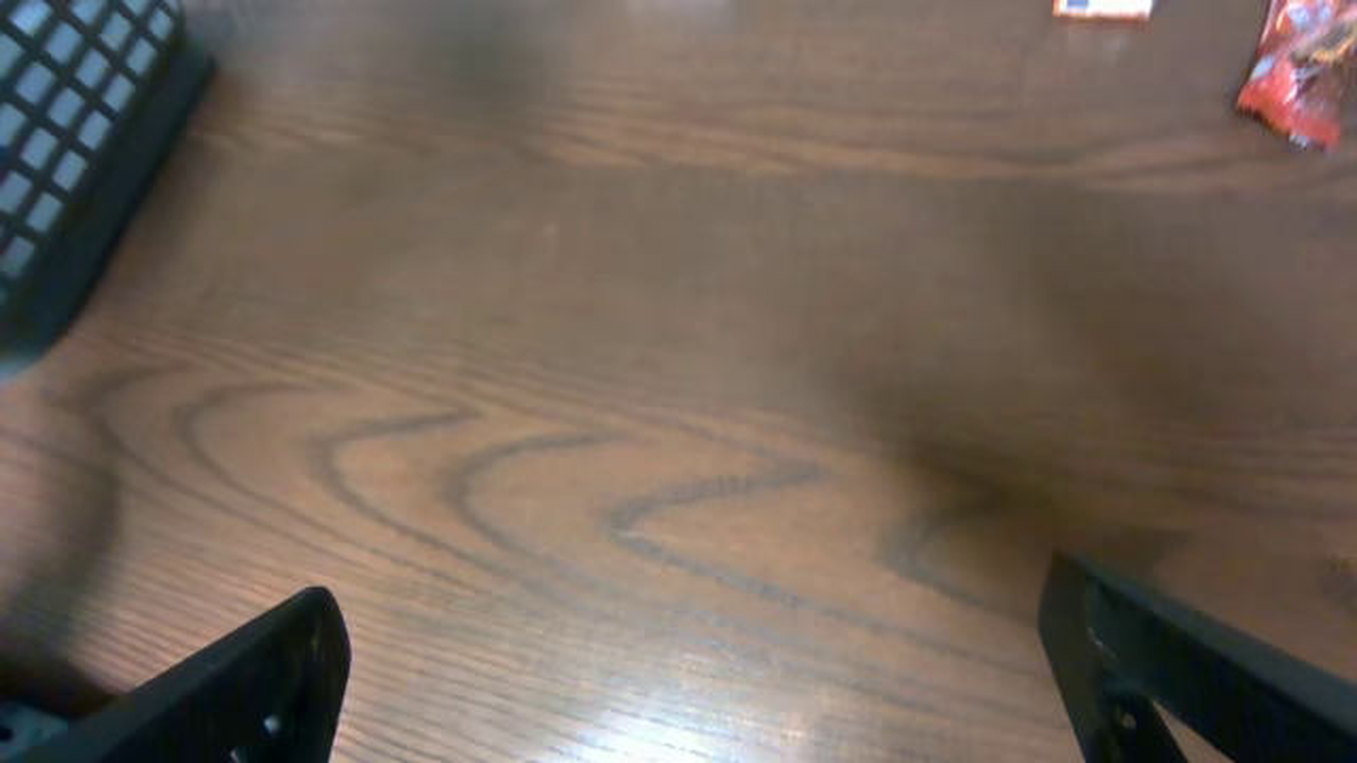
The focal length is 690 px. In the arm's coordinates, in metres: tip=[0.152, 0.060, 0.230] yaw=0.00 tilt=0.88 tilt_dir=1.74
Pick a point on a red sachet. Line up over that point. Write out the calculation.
Red sachet: at (1294, 87)
Spot straight below the gripper: (782, 677)
Gap right in the image ≈ 0.274 m
Gap up in the image ≈ 0.270 m
Image right, in the arm's axes = (cos(yaw), sin(yaw)) = (cos(0.00), sin(0.00)) = (1.000, 0.000)
Image up, in the arm's axes = (-sin(yaw), cos(yaw)) = (0.000, 1.000)
Move = gap right × image right + gap up × image up = 0.274 × (1.000, 0.000) + 0.270 × (0.000, 1.000) = (0.274, 0.270) m
New position = tip + move = (0.152, 0.060) + (0.274, 0.270) = (0.426, 0.330) m
Length of the move = √(0.274² + 0.270²) = 0.385 m
Lined up to begin with (within 0.02 m)? 0.385 ≥ 0.02, so no
